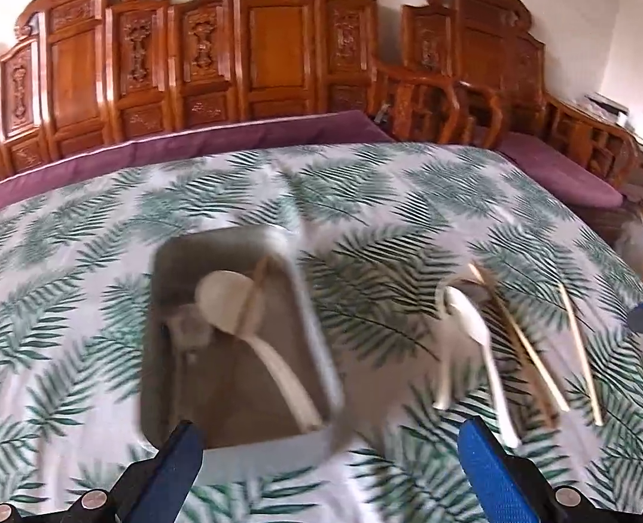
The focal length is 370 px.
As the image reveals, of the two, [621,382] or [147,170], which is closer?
[621,382]

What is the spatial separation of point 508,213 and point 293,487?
0.48 meters

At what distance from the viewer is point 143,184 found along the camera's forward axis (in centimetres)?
53.7

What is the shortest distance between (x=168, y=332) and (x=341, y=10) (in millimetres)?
1264

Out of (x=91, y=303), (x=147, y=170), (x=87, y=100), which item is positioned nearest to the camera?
(x=91, y=303)

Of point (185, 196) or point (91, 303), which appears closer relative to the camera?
point (91, 303)

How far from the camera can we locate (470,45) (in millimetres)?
1209

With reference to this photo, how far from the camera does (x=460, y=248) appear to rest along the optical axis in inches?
16.50

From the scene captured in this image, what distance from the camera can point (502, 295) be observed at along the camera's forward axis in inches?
14.01

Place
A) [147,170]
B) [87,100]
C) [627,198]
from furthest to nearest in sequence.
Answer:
1. [627,198]
2. [87,100]
3. [147,170]

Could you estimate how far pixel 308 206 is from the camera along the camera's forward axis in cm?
47.5

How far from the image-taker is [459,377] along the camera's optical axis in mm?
272

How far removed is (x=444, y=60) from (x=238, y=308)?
1.36 meters

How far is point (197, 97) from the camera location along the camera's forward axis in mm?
1110

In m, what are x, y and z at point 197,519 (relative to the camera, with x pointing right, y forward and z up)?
(-0.080, 0.177, -0.155)

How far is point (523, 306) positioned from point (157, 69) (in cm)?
124.3

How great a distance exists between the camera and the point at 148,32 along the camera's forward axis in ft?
3.18

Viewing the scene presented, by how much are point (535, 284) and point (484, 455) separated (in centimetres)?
35.3

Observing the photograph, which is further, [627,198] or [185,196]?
[627,198]

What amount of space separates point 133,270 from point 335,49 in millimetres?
1113

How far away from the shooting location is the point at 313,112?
1225mm

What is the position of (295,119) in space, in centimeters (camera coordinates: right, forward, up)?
(-8.5, 115.7, 47.2)

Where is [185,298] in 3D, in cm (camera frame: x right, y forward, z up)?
(-12.0, 30.8, -2.9)
